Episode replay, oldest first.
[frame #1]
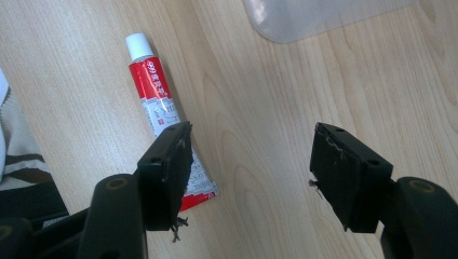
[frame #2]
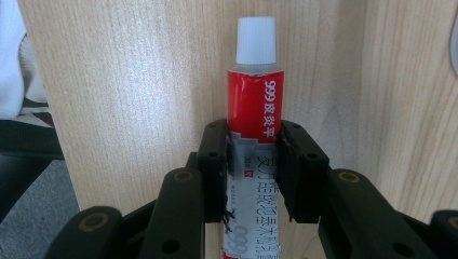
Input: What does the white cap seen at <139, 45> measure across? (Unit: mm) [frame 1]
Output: ~13 mm
